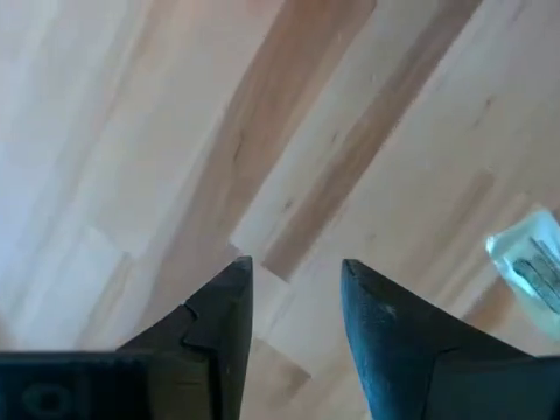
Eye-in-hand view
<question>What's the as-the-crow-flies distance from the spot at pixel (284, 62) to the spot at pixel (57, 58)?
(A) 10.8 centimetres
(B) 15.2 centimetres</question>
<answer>B</answer>
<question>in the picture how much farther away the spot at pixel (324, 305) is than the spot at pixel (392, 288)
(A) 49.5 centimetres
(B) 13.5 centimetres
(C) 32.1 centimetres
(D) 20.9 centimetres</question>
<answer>B</answer>
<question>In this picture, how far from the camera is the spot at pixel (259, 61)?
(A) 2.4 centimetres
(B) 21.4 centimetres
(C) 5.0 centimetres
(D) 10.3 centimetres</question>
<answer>B</answer>
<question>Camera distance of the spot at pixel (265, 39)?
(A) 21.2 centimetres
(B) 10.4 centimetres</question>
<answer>A</answer>
